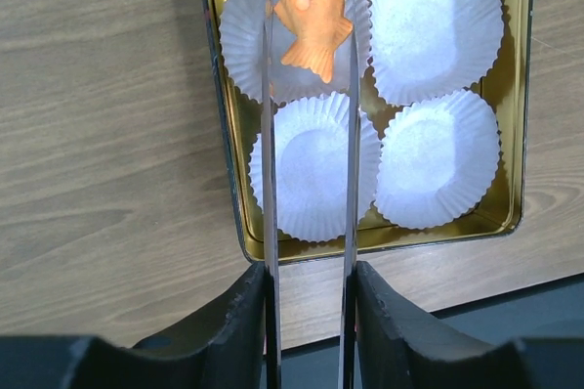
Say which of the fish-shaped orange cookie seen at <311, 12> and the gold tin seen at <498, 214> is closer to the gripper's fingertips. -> The fish-shaped orange cookie is closer.
